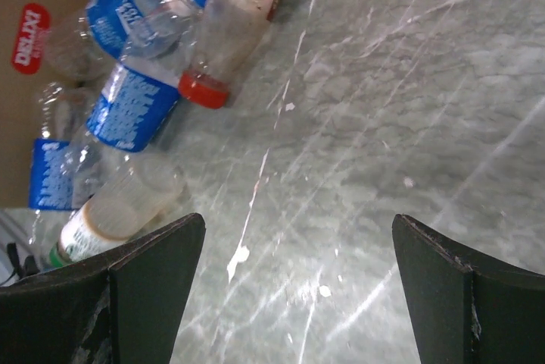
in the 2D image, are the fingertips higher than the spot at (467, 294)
yes
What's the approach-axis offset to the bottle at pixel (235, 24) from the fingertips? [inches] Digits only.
6.7
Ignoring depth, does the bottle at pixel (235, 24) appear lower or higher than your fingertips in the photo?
higher
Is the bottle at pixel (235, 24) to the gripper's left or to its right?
left
